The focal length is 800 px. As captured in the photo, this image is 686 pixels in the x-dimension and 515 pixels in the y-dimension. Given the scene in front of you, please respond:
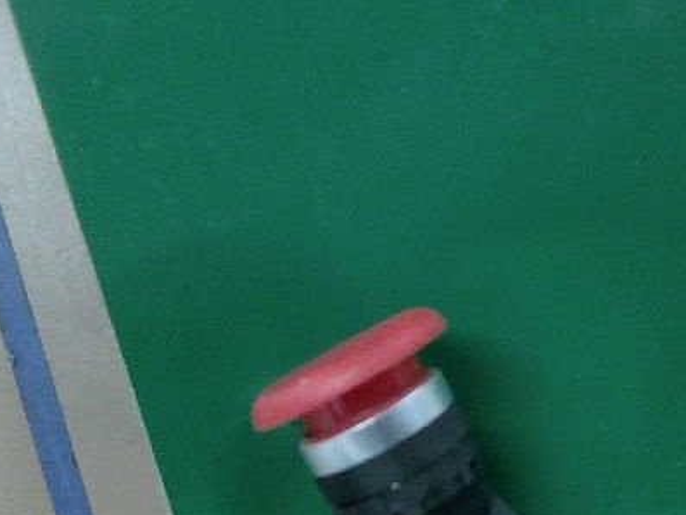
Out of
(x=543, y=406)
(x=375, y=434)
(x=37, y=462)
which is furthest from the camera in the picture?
(x=37, y=462)

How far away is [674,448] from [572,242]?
0.150 ft

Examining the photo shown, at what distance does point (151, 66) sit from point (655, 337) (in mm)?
114

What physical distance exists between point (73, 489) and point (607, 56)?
18.1cm

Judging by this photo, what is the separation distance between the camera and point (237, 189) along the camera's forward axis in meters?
0.161

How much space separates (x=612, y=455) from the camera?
154 millimetres

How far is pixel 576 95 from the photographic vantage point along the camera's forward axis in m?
0.159

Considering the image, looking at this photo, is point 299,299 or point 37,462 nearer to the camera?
point 299,299

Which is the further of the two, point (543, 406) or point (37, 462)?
point (37, 462)

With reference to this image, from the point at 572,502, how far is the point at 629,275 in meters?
0.046

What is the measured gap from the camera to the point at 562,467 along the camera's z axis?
6.06 inches

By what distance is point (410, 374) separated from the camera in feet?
0.458

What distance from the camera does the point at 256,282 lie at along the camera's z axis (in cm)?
15.9

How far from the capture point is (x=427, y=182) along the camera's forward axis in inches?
6.28

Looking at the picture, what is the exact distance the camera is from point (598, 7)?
160 mm

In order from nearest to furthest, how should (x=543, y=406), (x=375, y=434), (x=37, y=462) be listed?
(x=375, y=434), (x=543, y=406), (x=37, y=462)

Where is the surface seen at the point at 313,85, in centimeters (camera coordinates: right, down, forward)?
(-0.6, -3.4, 16.2)

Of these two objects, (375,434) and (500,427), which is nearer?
(375,434)

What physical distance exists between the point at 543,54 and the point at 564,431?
0.075 metres

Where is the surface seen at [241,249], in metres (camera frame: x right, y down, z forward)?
(-0.020, -0.001, 0.160)

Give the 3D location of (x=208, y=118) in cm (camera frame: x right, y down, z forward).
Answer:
(-2.7, -2.7, 16.2)

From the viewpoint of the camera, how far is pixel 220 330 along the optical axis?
159mm
